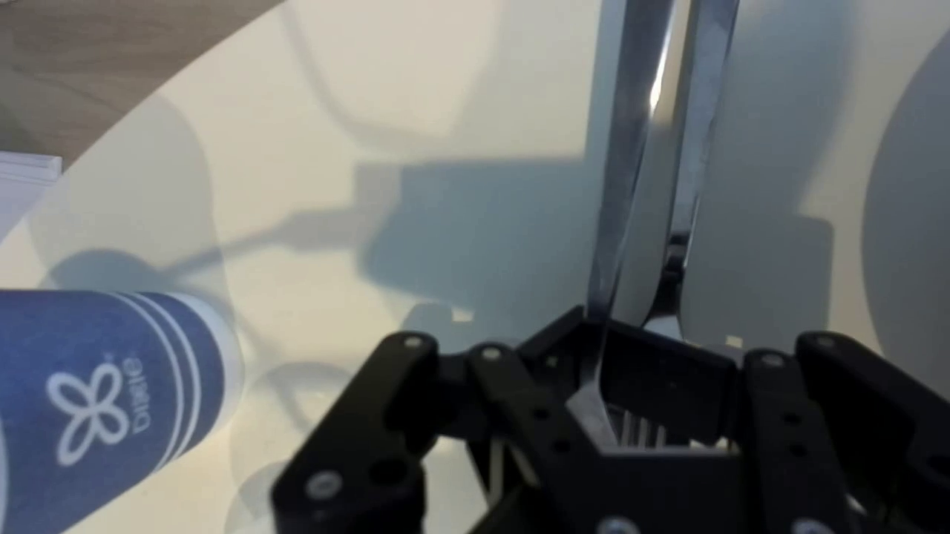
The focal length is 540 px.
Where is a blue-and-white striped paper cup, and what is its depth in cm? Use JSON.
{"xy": [123, 369], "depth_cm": 15.5}
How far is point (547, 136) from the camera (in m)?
0.181
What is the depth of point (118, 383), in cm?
15.2
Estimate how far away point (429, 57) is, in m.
0.190
